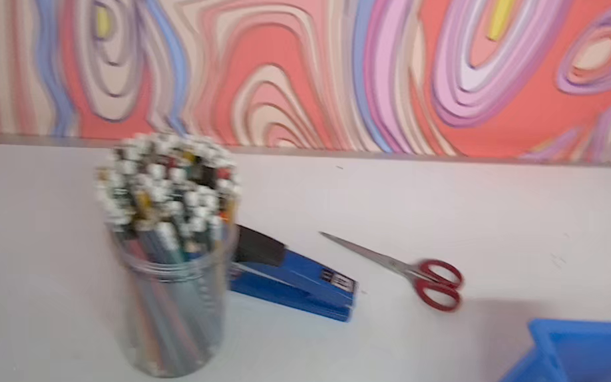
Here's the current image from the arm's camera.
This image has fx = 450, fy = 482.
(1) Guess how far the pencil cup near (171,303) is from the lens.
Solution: Approximately 13in.
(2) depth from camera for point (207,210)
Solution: Somewhere near 11in.
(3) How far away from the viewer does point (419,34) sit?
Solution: About 23in from the camera.
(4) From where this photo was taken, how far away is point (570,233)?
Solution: Its depth is about 25in.
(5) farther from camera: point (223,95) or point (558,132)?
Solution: Point (558,132) is further.
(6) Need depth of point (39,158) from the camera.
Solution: About 21in from the camera.
